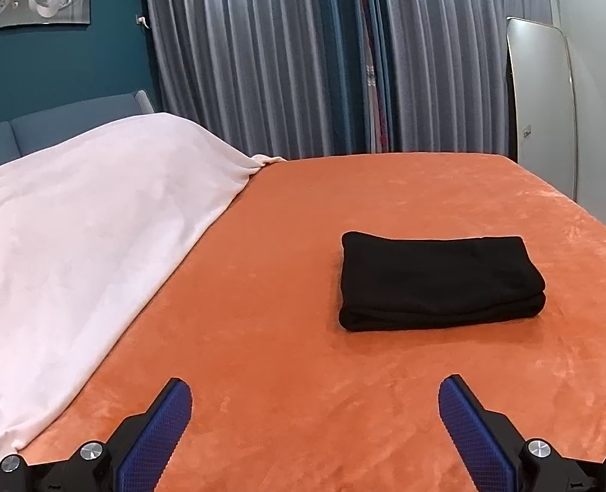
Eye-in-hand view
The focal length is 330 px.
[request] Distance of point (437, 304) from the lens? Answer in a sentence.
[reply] Point (437, 304) is at a depth of 16.3 inches.
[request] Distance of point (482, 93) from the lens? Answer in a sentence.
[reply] Point (482, 93) is at a depth of 64.9 inches.
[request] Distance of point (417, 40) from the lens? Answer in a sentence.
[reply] Point (417, 40) is at a depth of 63.1 inches.
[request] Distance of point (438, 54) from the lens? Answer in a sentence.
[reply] Point (438, 54) is at a depth of 63.7 inches.
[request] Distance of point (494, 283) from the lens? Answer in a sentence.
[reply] Point (494, 283) is at a depth of 16.5 inches.
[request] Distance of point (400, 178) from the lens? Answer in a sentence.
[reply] Point (400, 178) is at a depth of 44.2 inches.
